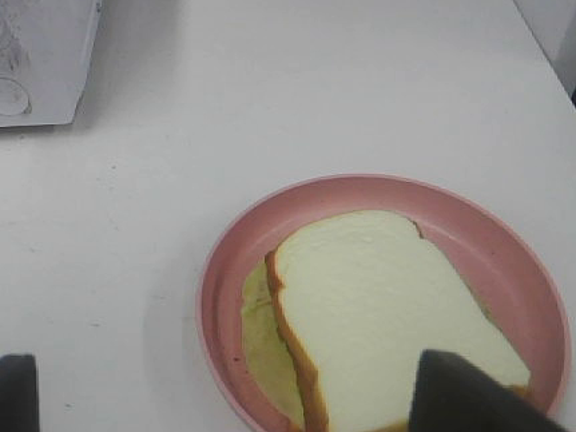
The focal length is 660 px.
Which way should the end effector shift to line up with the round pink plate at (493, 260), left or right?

right

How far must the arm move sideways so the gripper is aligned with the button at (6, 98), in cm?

left 15.6

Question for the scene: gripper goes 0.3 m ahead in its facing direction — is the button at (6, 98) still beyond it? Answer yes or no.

Yes

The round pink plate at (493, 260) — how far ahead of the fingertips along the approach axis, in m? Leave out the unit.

0.281

